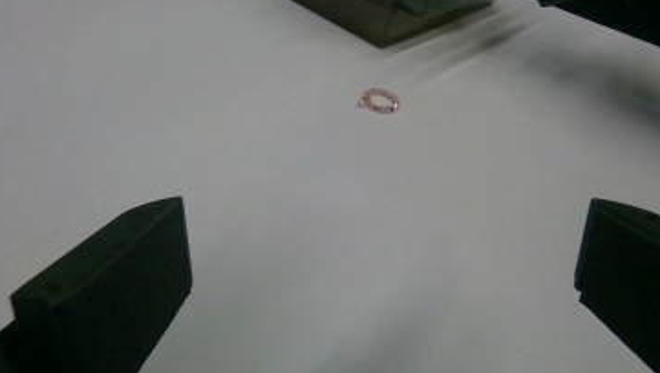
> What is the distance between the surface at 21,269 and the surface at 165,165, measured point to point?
Roughly 7.6 centimetres in a straight line.
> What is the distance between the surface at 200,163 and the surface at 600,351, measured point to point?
Roughly 21.6 centimetres in a straight line.
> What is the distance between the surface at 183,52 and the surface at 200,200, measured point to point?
Roughly 14.4 centimetres in a straight line.
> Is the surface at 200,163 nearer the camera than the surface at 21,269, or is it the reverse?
The closer one is the surface at 21,269.
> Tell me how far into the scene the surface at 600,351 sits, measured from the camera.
Estimated at 17.4 centimetres.
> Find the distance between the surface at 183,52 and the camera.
The depth is 29.2 centimetres.
